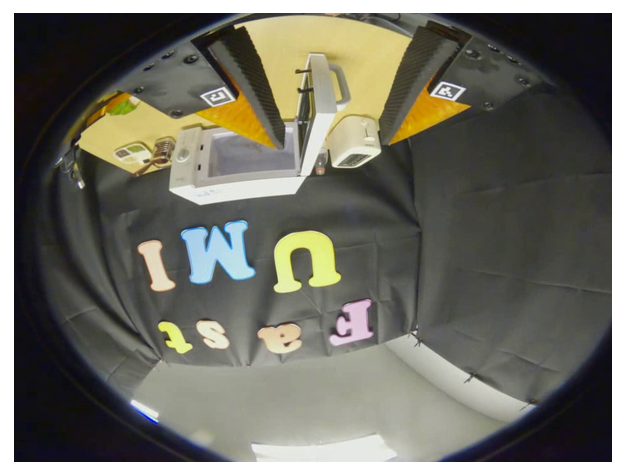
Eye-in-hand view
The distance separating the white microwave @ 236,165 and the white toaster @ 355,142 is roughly 0.46 m.
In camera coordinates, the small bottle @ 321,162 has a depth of 0.69 m.
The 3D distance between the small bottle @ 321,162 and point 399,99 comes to 0.65 m.
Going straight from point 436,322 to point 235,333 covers 1.25 m.
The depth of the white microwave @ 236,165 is 0.70 m.
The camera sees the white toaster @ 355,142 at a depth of 0.59 m.
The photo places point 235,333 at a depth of 1.01 m.
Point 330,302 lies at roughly 1.07 m from the camera.
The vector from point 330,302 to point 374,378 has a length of 1.99 m.
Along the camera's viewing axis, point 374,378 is 1.90 m out.
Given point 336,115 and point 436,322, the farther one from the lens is point 436,322.
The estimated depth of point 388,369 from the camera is 2.03 m.
